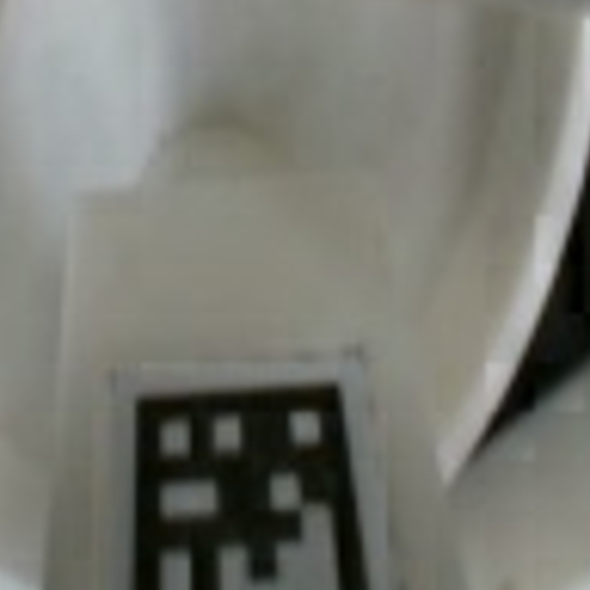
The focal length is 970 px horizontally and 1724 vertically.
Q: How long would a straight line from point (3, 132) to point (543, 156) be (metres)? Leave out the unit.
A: 0.074
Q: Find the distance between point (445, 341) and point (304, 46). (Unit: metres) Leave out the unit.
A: 0.030
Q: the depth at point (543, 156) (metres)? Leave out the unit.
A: 0.125
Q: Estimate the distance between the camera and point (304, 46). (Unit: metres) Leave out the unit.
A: 0.135
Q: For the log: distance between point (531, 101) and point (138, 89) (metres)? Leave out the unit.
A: 0.053
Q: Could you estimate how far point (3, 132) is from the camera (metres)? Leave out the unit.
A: 0.137
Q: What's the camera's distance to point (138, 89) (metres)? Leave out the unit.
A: 0.136
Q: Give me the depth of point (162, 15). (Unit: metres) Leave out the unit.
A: 0.134
